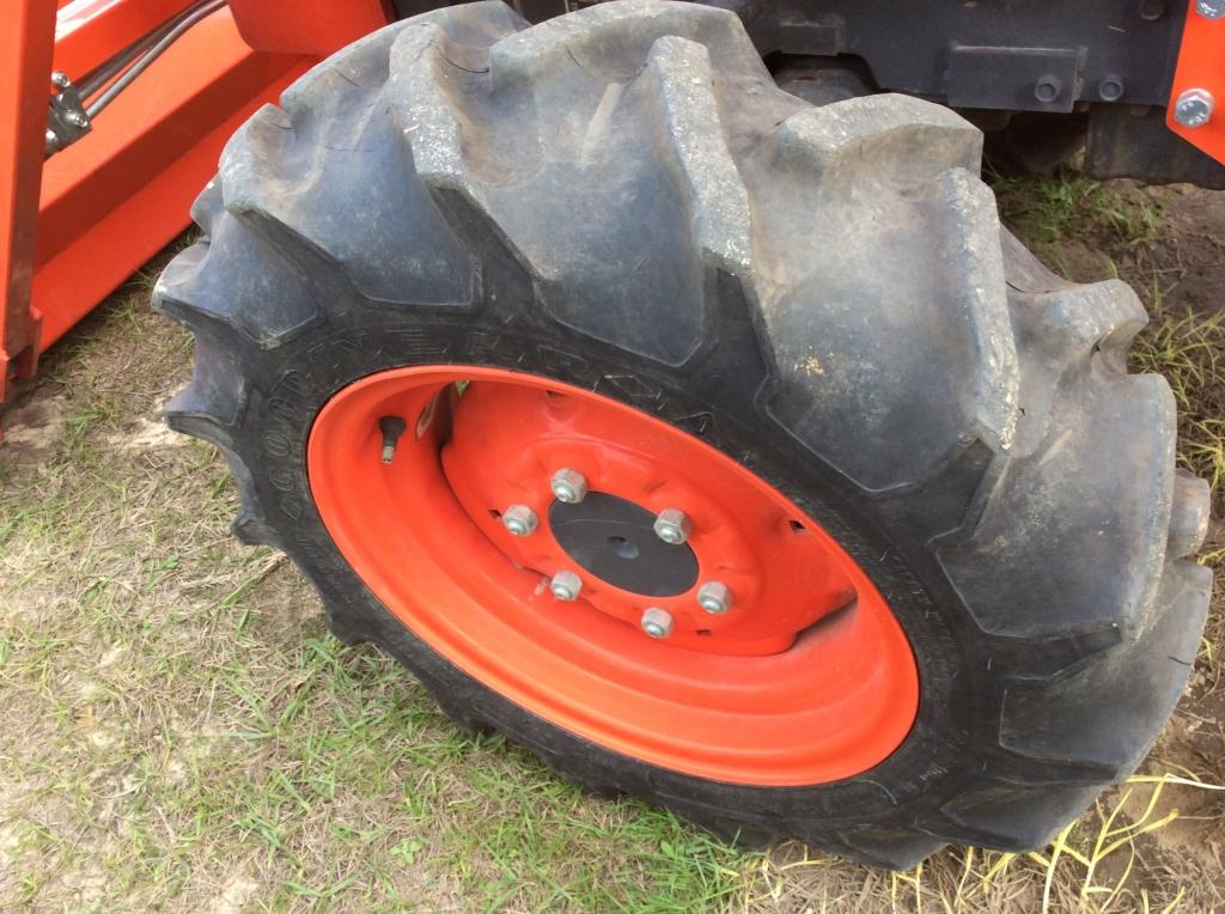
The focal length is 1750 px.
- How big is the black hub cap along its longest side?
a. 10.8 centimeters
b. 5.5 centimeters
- a
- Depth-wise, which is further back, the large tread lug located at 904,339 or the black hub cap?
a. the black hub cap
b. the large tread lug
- a
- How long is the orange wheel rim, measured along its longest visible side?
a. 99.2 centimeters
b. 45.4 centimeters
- b
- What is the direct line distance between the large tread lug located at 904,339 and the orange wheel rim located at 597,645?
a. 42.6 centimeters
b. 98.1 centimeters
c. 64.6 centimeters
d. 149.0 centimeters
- a
